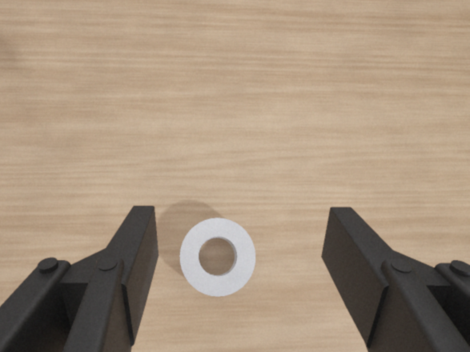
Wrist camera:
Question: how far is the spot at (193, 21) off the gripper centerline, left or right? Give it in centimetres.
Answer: 3.4 left

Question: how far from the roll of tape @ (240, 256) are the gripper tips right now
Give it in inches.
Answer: 5.7

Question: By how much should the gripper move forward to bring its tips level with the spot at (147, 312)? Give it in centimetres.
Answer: 9.0

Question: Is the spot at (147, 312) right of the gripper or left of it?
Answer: left

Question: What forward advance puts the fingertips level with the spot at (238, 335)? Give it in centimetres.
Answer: 8.2

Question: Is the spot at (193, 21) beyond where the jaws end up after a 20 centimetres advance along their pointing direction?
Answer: Yes.

